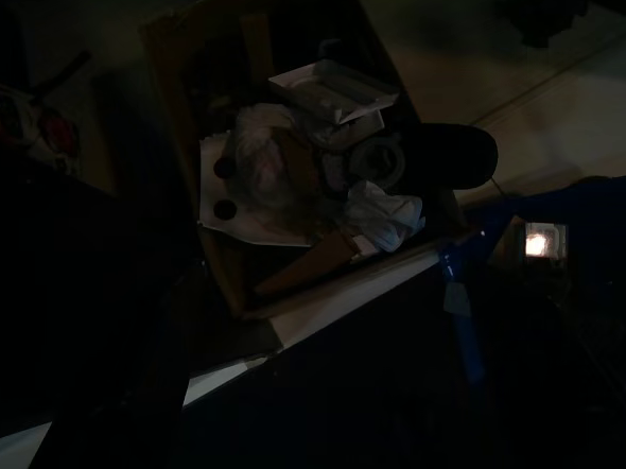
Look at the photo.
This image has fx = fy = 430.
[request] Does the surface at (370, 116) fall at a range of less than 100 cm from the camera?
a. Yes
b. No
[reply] a
